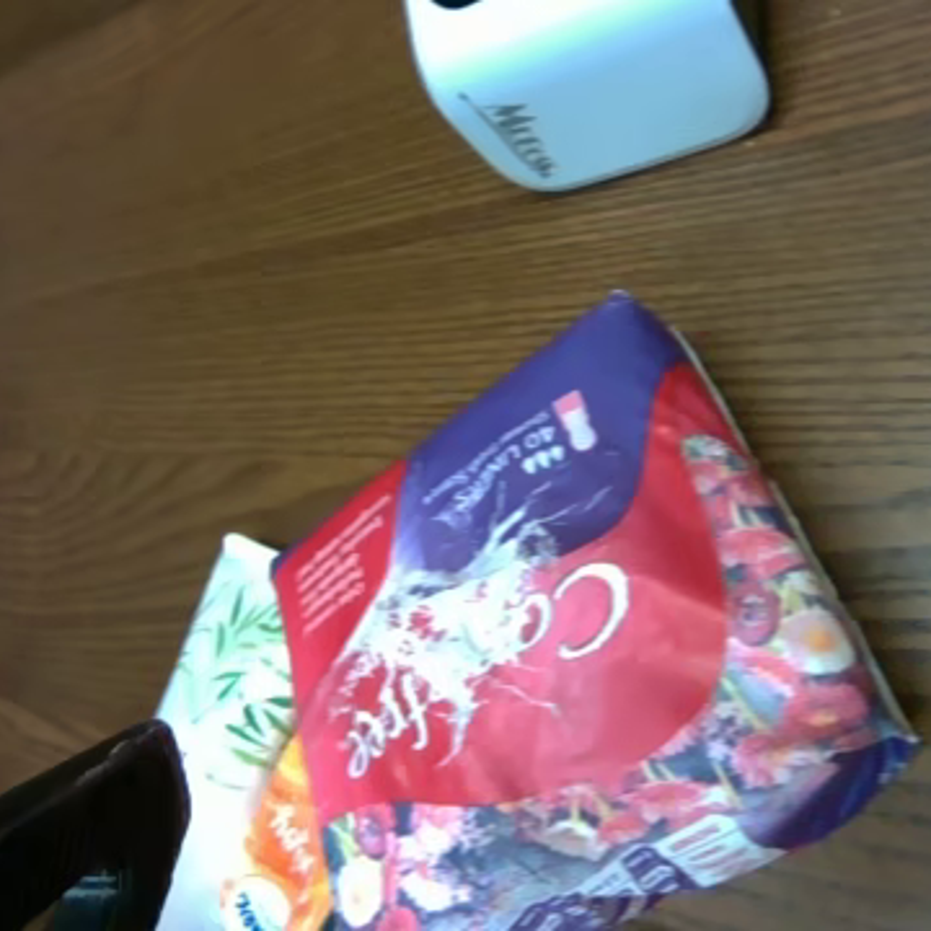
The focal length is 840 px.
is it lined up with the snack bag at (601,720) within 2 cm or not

No

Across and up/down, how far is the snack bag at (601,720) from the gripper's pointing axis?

0.1 in to the right, 1.4 in down

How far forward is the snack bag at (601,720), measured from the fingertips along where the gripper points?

1.9 in

